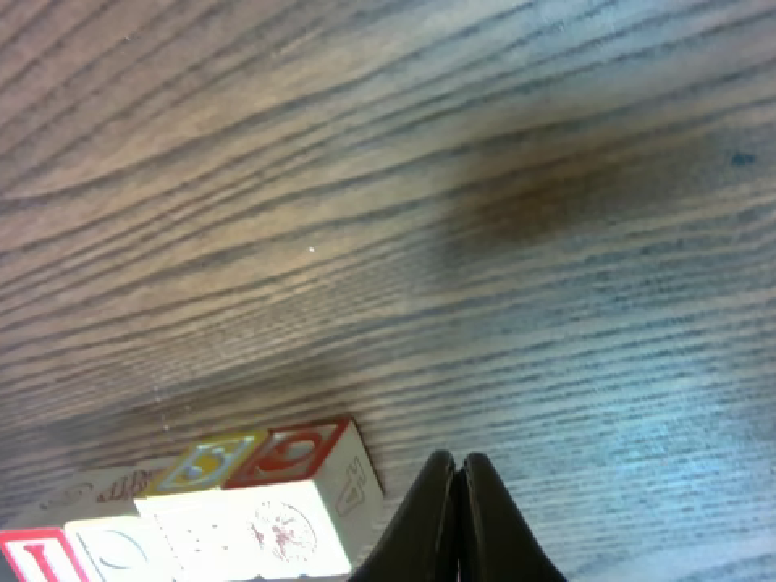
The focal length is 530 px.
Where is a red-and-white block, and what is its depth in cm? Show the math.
Pixel: (261, 506)
Edge pixels: (152, 521), (381, 491)
Span in the image = √((381 - 152)² + (521 - 491)²) = 231 px
Actual span ≈ 6.5 cm
Depth = focal length × actual span / span in the image = 530 × 6.5 / 231 = 14.9 cm
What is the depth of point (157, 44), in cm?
13.4
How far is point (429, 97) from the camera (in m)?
0.125
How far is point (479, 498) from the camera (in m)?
0.073
